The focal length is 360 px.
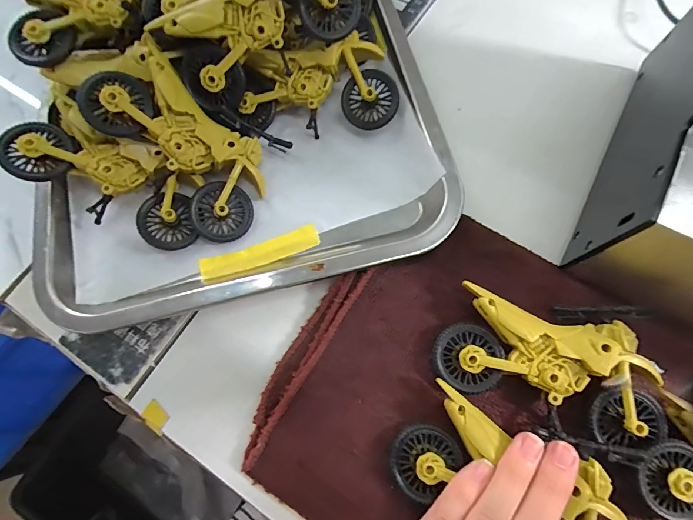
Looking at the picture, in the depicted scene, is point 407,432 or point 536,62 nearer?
point 407,432

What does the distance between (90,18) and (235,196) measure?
0.15m

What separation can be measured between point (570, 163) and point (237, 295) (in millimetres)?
244

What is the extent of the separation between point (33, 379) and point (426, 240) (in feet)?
2.40

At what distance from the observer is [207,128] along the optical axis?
220 millimetres

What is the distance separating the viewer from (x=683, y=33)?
230 millimetres

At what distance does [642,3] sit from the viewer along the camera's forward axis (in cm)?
28.8

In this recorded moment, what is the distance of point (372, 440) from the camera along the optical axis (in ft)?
0.65

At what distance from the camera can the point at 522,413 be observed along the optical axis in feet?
0.66

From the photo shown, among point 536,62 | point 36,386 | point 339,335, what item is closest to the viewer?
point 339,335

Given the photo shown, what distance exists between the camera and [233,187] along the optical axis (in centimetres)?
22.8

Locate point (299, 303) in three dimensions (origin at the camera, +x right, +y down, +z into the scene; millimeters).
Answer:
(-30, 28, 228)

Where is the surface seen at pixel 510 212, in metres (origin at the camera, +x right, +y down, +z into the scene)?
(0.112, -0.032, 0.244)

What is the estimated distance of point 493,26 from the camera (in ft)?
0.97

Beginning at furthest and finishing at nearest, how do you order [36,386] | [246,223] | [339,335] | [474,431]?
[36,386]
[246,223]
[339,335]
[474,431]

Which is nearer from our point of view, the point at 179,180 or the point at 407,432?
the point at 407,432

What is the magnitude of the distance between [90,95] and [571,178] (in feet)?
1.02

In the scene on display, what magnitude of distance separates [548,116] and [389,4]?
14.5 cm

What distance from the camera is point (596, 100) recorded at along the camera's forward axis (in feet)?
0.87

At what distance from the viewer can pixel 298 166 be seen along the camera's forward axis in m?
0.25

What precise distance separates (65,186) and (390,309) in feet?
0.73

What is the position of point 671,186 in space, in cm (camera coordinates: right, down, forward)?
(14.1, -3.2, 15.6)

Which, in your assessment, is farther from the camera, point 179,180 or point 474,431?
point 179,180
